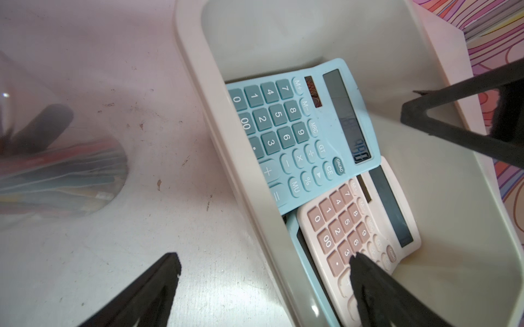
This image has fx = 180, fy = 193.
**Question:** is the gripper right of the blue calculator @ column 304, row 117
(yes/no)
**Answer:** No

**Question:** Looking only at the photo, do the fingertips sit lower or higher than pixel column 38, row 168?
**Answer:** Lower

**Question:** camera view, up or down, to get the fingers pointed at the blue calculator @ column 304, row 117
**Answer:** Up

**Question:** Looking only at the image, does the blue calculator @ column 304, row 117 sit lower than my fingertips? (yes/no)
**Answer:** No

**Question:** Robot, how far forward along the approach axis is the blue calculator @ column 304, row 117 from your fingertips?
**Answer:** 12 centimetres

